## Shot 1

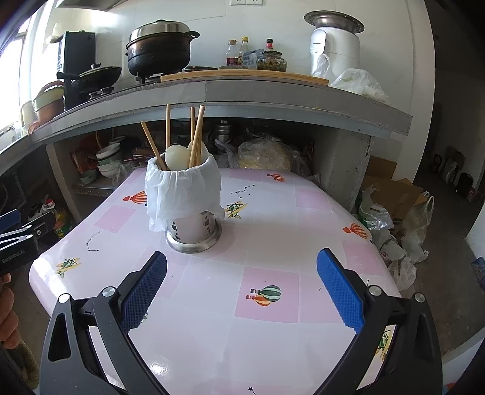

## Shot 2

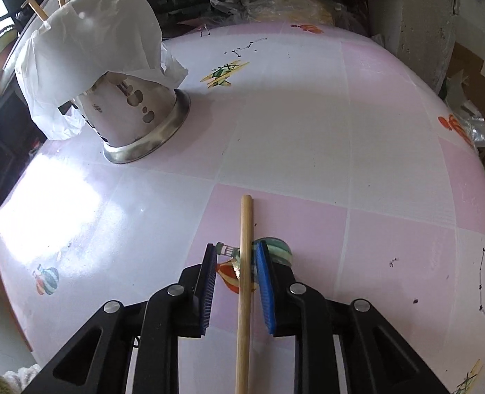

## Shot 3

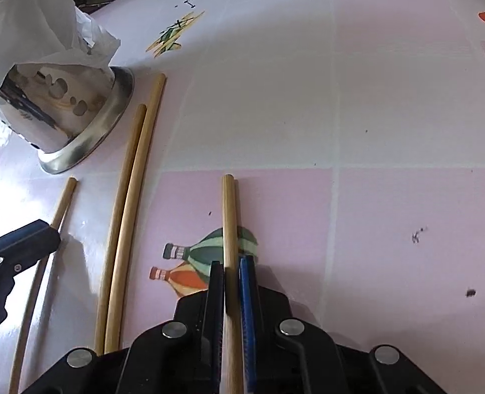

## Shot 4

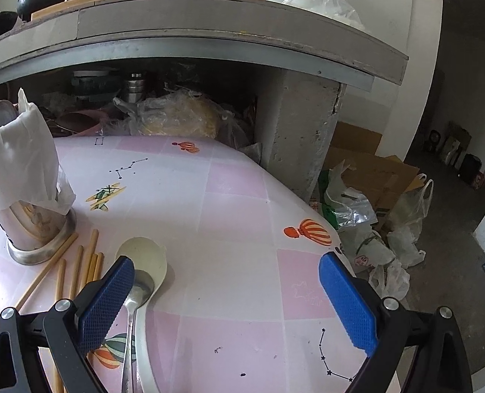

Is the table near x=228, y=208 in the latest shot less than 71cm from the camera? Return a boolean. True
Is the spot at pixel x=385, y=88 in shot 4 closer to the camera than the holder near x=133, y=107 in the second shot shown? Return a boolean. False
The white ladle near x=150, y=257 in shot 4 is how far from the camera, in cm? 21.5cm.
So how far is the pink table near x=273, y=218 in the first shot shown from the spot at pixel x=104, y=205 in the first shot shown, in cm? 47.9cm.
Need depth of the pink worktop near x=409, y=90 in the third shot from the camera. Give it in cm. 14.1cm.
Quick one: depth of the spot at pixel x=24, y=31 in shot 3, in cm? 13.2cm.
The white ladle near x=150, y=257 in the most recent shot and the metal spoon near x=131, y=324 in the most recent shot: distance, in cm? 7.3cm.
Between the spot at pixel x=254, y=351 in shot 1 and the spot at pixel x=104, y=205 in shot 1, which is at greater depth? The spot at pixel x=104, y=205 in shot 1.
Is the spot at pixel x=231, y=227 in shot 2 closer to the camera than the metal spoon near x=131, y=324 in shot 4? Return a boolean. True
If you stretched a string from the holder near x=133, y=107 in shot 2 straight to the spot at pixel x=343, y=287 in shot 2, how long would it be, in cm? 21.2cm.
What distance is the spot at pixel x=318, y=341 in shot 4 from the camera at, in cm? 18.9cm.
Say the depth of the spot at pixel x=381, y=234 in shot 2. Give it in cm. 11.8cm.
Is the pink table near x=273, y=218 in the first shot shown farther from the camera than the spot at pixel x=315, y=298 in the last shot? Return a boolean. True
